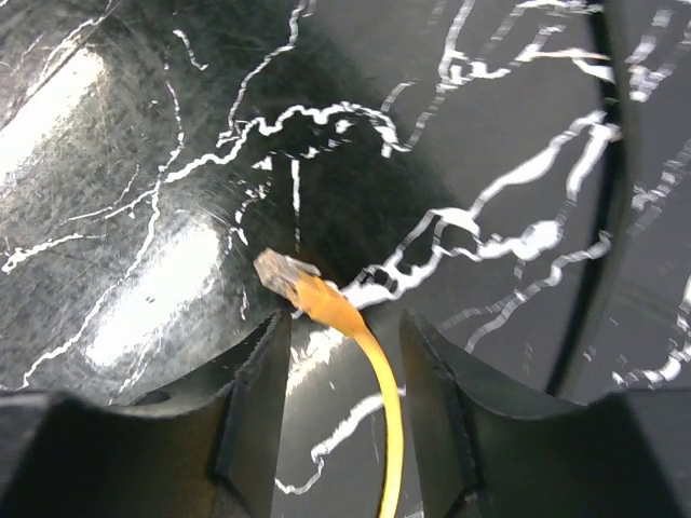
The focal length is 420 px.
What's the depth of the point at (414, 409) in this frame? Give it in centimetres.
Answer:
About 12.5 cm
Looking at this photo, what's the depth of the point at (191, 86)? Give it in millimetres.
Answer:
About 132 mm
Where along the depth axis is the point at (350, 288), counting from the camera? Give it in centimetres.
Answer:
About 16.0 cm
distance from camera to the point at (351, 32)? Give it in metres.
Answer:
About 0.135 m
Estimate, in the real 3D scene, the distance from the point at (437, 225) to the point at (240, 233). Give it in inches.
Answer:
About 2.8 in
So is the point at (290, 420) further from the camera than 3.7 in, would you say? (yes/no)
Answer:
Yes
